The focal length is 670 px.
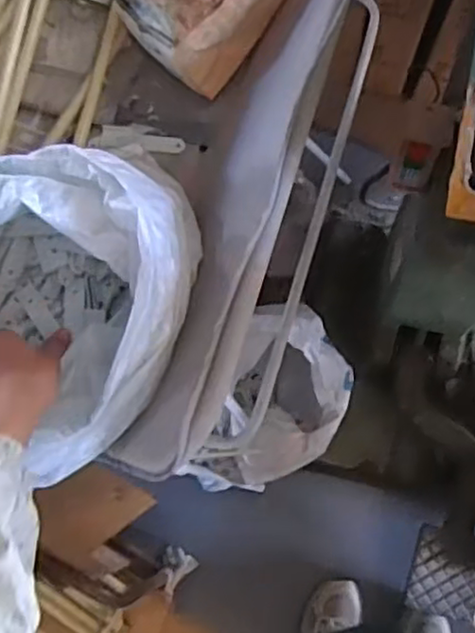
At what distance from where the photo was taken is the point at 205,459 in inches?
48.62

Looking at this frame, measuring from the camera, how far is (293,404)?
4.358ft

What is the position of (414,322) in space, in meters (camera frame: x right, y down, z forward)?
(0.295, 0.009, 1.079)

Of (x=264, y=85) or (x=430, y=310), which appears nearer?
(x=264, y=85)

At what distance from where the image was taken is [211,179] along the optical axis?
2.483ft

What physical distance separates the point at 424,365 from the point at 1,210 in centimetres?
80.7

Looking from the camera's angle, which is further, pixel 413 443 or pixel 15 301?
pixel 413 443

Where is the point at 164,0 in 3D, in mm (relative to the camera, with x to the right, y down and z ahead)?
(-74, -333, 705)

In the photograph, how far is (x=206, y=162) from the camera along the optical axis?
767mm

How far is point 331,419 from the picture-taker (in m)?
1.158

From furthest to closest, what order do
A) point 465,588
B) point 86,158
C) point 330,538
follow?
point 330,538 > point 465,588 > point 86,158

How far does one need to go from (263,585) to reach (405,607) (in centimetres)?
27.4

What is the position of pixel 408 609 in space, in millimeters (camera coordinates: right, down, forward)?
(316, 534, 1213)

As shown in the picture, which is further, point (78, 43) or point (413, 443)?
point (413, 443)

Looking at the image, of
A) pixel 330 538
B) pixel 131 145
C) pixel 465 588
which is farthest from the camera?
pixel 330 538

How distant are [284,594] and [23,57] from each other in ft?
3.430

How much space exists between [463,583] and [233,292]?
2.939ft

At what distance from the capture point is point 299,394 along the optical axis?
1320 millimetres

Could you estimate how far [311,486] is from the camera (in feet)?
4.436

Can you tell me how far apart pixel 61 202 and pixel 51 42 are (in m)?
0.352

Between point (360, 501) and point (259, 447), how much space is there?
284 millimetres

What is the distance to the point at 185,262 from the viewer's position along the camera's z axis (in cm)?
61.6

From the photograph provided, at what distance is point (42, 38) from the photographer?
0.806m
